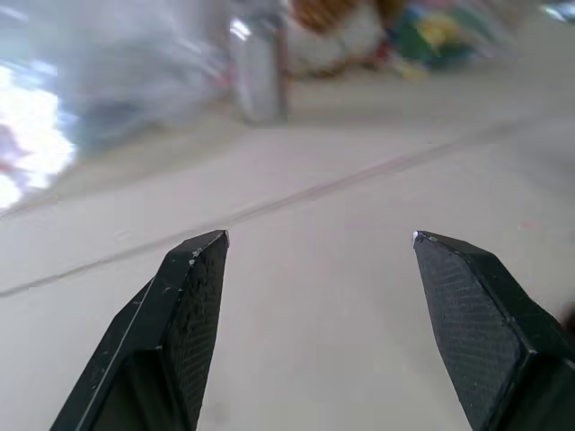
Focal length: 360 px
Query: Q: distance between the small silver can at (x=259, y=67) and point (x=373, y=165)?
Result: Approximately 13.0 cm.
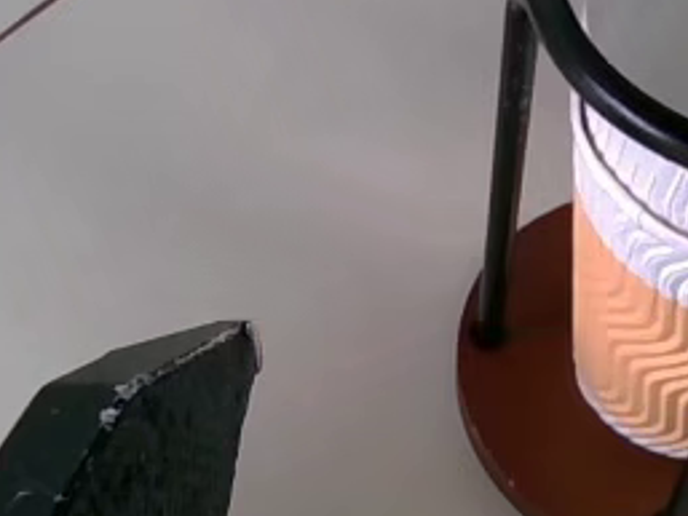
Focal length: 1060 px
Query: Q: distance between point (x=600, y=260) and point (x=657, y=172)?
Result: Approximately 3.9 cm.
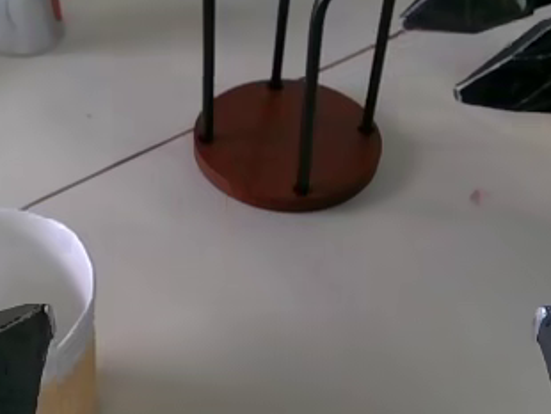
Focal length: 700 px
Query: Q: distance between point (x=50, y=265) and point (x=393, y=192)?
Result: Approximately 20.2 cm.
